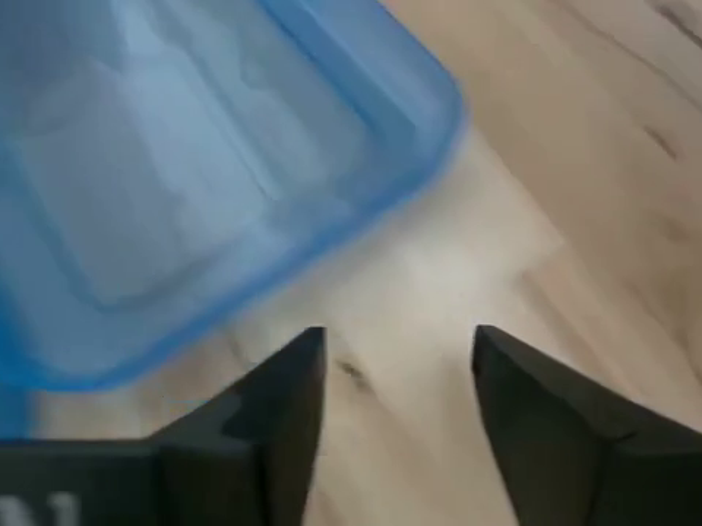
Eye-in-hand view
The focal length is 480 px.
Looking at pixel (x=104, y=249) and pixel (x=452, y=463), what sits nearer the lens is pixel (x=452, y=463).
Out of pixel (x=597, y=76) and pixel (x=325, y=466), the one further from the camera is pixel (x=597, y=76).
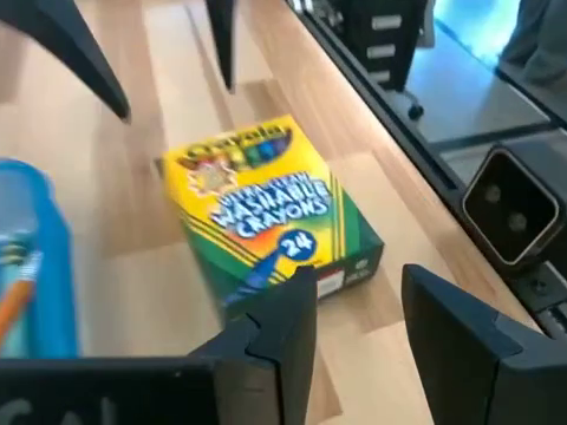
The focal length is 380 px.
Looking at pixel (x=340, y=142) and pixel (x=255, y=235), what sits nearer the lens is pixel (x=255, y=235).
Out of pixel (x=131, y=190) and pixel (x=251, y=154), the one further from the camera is pixel (x=131, y=190).
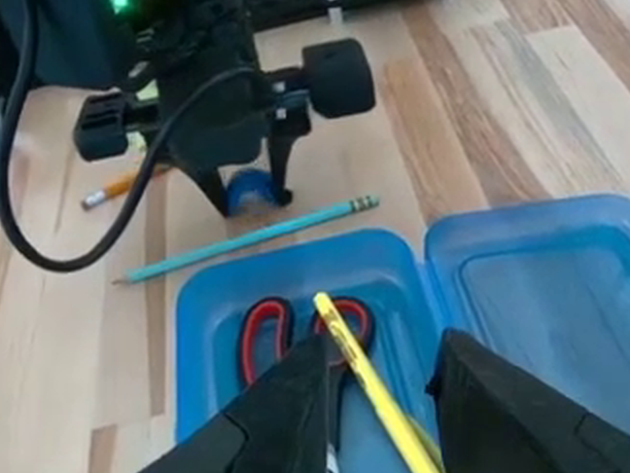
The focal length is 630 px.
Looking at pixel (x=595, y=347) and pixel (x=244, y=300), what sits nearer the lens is pixel (x=595, y=347).
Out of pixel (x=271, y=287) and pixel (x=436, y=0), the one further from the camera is pixel (x=436, y=0).
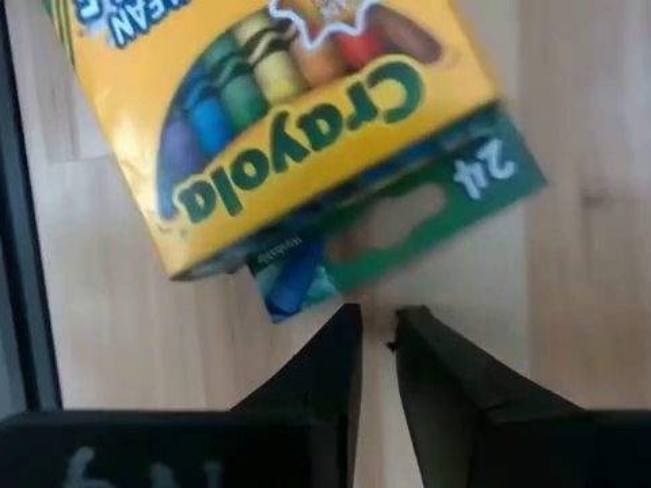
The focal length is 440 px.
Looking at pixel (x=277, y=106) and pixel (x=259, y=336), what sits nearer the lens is pixel (x=277, y=106).
